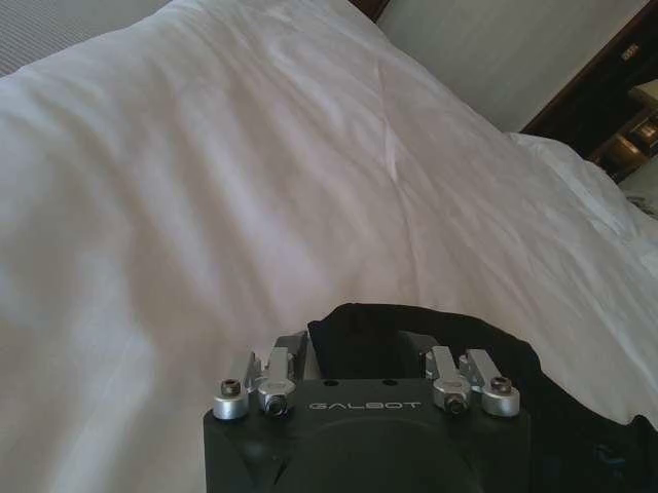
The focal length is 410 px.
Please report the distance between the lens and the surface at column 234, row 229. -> 24.7 cm
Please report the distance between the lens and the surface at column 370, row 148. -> 45.7 cm
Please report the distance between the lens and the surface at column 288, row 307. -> 22.8 cm
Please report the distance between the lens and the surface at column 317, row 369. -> 21.2 cm
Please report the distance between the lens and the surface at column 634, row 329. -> 57.7 cm
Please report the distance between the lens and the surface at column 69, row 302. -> 15.9 cm
